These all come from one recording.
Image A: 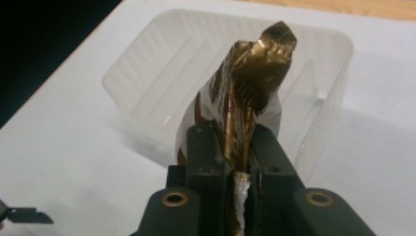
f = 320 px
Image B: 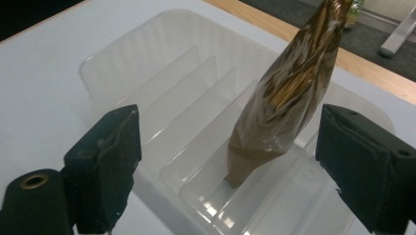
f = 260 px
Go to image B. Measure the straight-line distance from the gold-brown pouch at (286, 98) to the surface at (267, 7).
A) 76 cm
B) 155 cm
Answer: B) 155 cm
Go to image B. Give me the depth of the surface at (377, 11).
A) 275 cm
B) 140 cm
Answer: B) 140 cm
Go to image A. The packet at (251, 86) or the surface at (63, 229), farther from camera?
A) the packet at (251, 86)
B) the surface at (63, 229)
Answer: B) the surface at (63, 229)
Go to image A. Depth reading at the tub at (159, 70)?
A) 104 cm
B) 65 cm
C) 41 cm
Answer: C) 41 cm
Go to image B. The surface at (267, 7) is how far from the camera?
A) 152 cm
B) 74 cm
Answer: A) 152 cm
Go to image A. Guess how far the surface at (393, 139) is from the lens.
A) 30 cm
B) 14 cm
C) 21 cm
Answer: A) 30 cm
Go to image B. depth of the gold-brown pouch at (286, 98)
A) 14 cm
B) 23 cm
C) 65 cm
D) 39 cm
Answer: A) 14 cm
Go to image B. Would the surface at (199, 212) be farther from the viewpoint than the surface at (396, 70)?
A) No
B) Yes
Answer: A) No
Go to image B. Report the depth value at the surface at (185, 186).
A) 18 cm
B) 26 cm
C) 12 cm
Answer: B) 26 cm
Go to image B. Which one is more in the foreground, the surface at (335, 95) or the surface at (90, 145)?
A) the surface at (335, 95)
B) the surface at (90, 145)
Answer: B) the surface at (90, 145)
